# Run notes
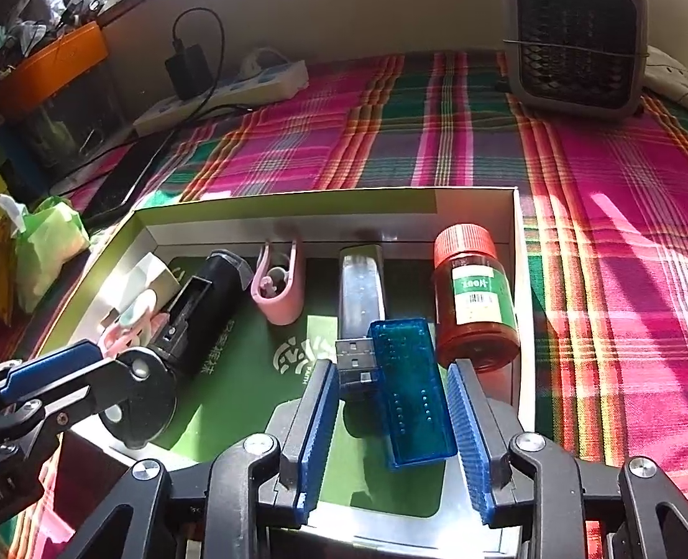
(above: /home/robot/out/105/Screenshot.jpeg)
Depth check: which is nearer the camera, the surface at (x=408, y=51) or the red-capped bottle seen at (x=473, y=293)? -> The red-capped bottle seen at (x=473, y=293)
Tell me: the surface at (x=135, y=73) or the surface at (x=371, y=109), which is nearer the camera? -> The surface at (x=371, y=109)
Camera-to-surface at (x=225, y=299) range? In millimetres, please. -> 184 mm
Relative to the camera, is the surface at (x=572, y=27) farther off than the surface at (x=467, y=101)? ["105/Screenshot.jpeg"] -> No
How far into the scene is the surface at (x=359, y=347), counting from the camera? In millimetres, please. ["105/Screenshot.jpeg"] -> 137 mm
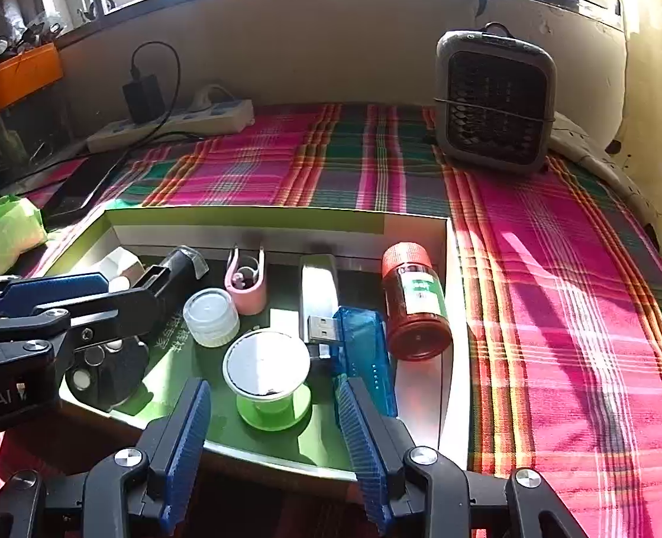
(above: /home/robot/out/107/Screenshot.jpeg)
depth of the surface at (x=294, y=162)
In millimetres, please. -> 343 mm
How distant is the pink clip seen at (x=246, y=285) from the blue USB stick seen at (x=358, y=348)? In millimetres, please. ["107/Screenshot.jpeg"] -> 80 mm
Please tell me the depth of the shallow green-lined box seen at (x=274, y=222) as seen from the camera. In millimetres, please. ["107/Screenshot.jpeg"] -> 219 mm
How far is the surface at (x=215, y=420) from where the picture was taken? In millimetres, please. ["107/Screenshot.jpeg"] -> 147 mm
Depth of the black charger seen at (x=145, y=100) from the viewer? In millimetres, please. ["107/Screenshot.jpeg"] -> 422 mm
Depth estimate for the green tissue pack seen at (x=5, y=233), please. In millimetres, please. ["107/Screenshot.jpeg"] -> 224 mm
